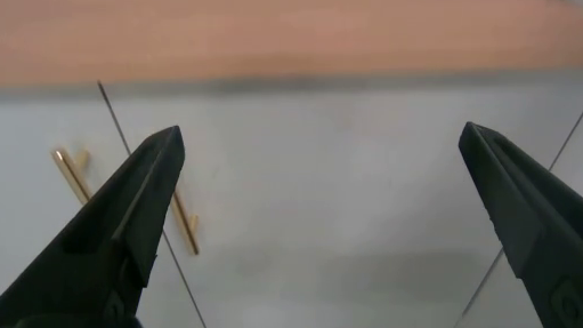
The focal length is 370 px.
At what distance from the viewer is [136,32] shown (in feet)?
0.93

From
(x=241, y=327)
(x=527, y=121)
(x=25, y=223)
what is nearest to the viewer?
(x=527, y=121)

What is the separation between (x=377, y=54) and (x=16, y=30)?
28.3 cm

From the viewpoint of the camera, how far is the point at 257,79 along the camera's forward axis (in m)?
0.28

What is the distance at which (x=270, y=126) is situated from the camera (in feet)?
1.02

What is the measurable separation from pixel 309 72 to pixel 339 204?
0.17 m

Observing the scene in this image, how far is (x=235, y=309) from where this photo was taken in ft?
1.89

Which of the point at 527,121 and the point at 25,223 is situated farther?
the point at 25,223

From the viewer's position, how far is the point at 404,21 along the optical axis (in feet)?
0.96

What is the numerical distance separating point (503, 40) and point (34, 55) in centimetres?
33.6

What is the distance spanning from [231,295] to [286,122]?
0.33 metres

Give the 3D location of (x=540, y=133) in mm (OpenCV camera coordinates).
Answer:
(228, -28, 332)

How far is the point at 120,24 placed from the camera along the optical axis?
297 mm

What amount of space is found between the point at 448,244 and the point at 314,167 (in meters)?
0.23

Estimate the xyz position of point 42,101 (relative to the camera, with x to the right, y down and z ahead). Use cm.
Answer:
(-19.0, -4.8, 28.3)

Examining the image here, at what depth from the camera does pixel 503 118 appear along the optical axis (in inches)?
12.44

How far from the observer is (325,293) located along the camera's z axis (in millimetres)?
547

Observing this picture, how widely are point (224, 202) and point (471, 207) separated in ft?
0.88

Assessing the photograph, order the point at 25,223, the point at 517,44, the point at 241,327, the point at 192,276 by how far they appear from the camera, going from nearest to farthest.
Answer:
the point at 517,44 → the point at 25,223 → the point at 192,276 → the point at 241,327

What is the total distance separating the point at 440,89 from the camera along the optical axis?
29.1 centimetres

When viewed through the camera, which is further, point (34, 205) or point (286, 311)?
point (286, 311)

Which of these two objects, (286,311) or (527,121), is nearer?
(527,121)

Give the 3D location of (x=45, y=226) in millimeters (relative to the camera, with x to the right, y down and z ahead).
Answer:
(-265, 67, 402)
